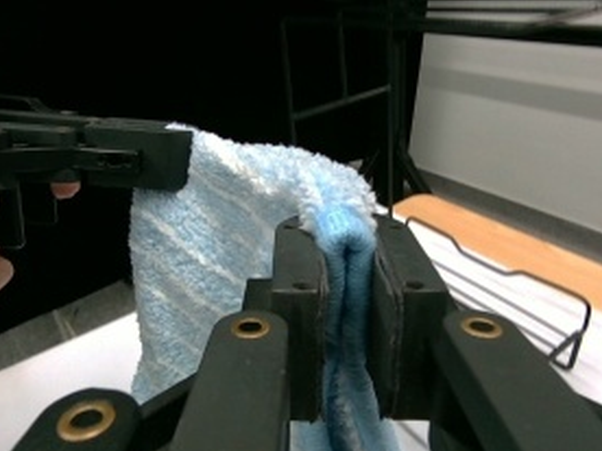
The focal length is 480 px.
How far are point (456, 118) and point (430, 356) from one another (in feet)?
5.70

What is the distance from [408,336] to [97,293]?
164.5 centimetres

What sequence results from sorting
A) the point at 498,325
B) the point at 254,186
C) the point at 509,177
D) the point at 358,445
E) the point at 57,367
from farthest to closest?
the point at 509,177
the point at 57,367
the point at 254,186
the point at 358,445
the point at 498,325

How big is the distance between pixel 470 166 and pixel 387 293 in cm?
175.5

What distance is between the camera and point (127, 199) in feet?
4.56

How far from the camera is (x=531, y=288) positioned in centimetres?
45.5

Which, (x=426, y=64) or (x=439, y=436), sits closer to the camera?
(x=439, y=436)

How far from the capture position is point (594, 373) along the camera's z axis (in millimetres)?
364

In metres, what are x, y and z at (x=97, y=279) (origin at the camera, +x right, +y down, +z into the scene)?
(-0.626, 0.167, 1.450)

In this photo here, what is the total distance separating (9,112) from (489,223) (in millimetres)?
538

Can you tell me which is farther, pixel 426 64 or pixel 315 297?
pixel 426 64

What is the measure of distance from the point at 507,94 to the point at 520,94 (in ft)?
0.14

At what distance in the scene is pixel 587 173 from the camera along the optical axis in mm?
1398

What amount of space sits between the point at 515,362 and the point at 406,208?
601mm

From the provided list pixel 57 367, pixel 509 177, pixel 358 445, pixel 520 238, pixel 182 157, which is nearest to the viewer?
pixel 358 445

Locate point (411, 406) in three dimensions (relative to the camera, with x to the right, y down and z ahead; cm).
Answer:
(1.9, 3.1, 8.1)

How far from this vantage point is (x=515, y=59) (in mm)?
1435

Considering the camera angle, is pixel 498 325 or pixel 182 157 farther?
pixel 182 157

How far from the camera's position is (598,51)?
125.0cm

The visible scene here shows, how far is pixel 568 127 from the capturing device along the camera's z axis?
1.39 m

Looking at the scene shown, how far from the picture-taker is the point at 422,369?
0.260ft

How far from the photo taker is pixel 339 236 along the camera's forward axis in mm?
93

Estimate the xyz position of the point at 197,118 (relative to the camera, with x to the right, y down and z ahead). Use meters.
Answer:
(-0.297, -0.308, 1.358)
